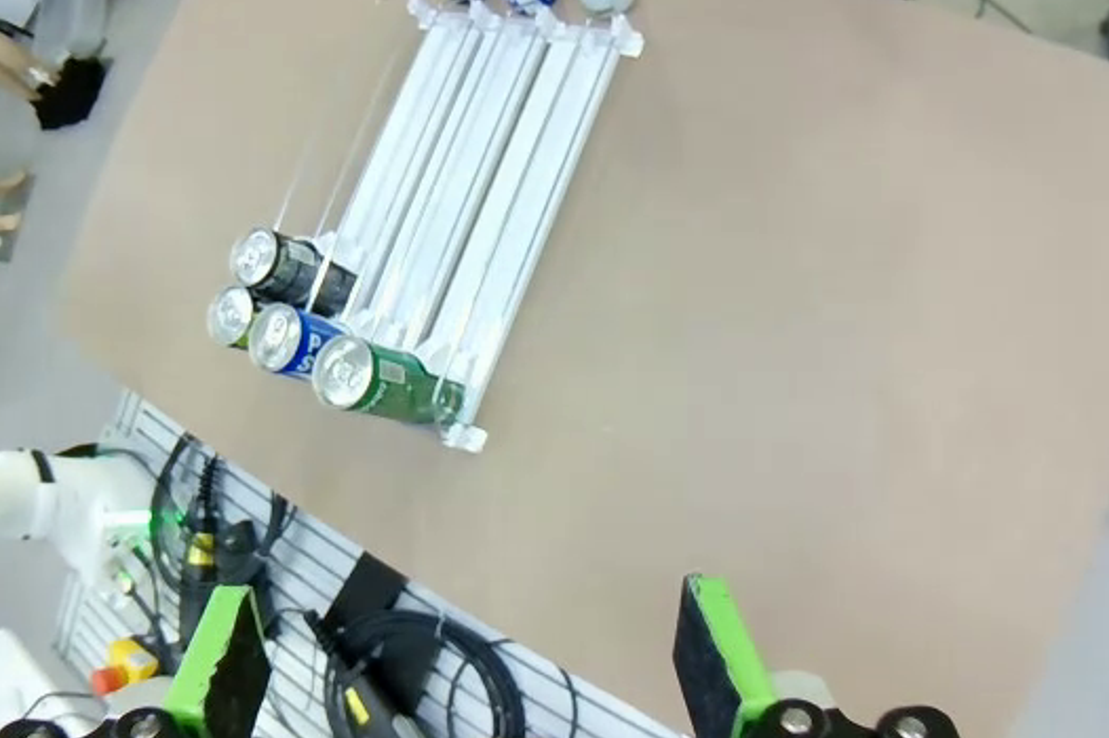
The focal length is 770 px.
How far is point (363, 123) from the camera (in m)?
0.747
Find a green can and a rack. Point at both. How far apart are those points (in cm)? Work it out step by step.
Green can: pixel (365, 378), depth ≈ 51.1 cm
Rack: pixel (439, 232), depth ≈ 66.9 cm
Difference in the image plane ≈ 13.0 cm
Depth difference = 66.9 - 51.1 = 15.8 cm
Straight-line distance = √(difference in the image plane² + depth difference²) = √(13.0² + 15.8²) = 20.5 cm
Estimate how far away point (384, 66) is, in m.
0.751
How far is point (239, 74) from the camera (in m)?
0.865
